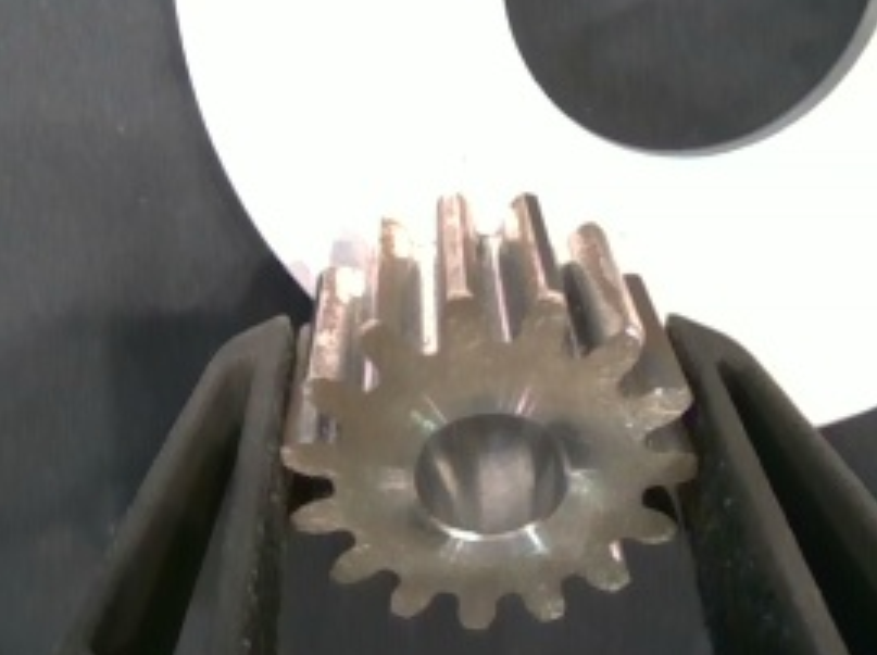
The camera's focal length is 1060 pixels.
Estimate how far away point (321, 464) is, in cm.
10.3
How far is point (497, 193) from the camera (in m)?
0.149
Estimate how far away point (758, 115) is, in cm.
14.6
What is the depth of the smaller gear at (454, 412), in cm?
10.3
